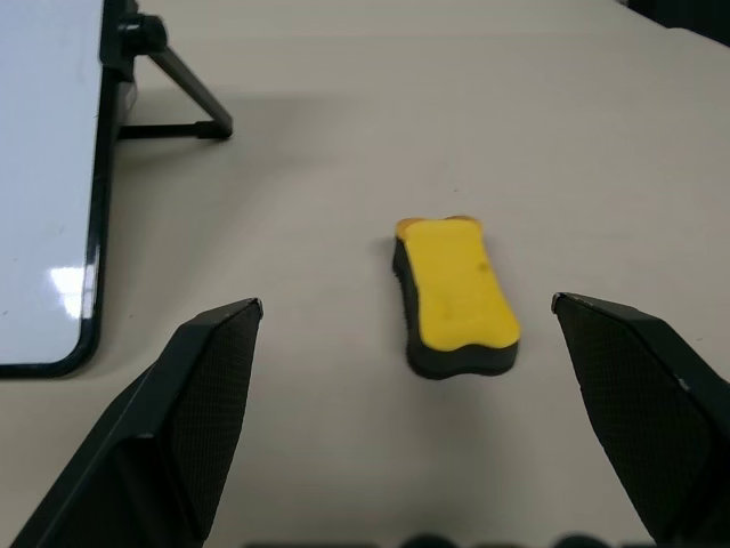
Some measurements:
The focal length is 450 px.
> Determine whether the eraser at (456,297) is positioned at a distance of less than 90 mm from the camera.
no
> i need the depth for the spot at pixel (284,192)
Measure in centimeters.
That's 22.0 cm.
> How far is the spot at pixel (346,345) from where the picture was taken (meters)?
0.166 m.
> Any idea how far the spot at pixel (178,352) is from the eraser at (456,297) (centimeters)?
Just about 10.9 cm.
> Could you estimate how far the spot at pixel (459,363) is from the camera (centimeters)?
Its depth is about 15.1 cm.
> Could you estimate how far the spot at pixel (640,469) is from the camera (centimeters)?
Somewhere near 7.3 cm.
